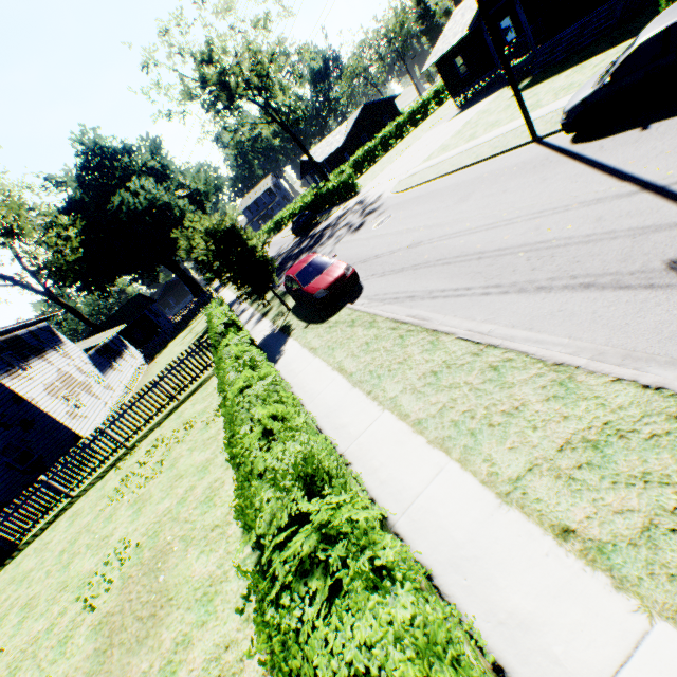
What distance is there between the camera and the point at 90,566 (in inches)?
361

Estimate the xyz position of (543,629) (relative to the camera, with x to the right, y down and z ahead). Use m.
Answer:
(1.69, 2.40, 2.79)

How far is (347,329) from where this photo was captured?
983cm

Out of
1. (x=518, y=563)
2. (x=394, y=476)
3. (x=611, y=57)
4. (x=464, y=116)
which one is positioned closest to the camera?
(x=518, y=563)

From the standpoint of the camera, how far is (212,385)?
14.8 m

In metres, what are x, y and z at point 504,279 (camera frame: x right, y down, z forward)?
(3.41, -1.21, 6.97)

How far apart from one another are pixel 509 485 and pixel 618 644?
4.76 feet

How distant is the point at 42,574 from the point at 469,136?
2716 cm

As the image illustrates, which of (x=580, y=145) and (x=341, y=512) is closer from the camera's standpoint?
(x=341, y=512)

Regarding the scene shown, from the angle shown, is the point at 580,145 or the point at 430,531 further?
the point at 580,145

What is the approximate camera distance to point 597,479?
10.9 ft

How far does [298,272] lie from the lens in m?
13.1

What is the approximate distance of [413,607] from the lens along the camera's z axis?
6.42 ft

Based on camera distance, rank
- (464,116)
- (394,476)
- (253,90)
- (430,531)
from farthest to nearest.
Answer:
1. (253,90)
2. (464,116)
3. (394,476)
4. (430,531)

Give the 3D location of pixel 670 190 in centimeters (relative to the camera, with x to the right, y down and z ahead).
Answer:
(570, -254, 582)

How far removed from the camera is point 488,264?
779 centimetres

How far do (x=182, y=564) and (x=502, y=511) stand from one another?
627cm

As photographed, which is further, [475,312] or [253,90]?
[253,90]

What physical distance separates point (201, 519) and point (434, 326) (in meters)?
6.57

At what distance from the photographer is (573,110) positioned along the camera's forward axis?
9375 mm

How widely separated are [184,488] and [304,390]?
4232 mm

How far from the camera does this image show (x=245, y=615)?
15.9ft

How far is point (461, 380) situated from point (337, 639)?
164 inches
